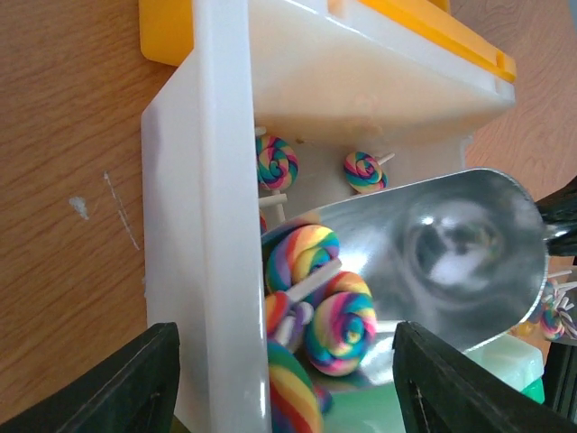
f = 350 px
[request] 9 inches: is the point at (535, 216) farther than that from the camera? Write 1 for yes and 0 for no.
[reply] 0
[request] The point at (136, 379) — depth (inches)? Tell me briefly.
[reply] Depth: 2.7 inches.
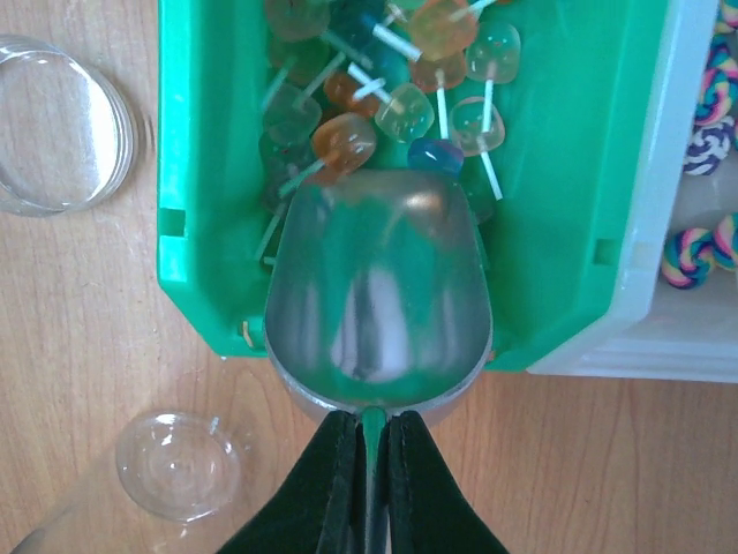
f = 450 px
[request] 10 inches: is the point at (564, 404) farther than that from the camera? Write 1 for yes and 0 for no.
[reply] 0
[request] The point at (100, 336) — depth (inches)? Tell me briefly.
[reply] Depth: 7.9 inches.
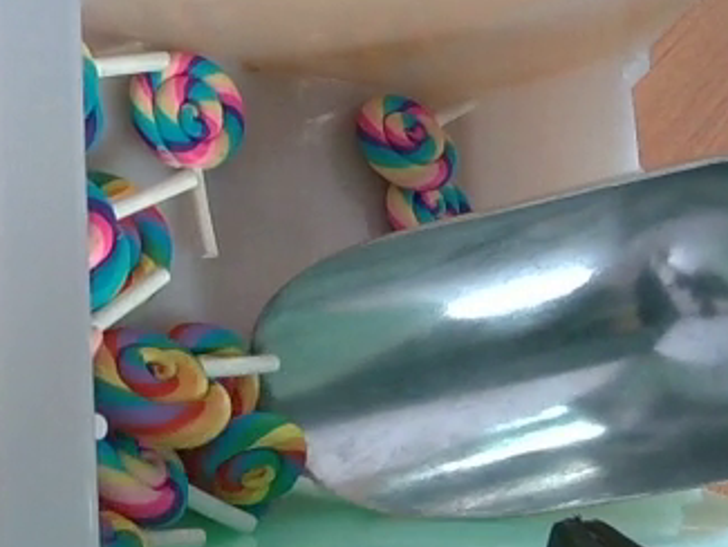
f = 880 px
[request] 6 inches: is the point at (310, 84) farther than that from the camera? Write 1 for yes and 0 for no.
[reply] 1
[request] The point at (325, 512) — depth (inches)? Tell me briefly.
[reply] Depth: 6.9 inches.
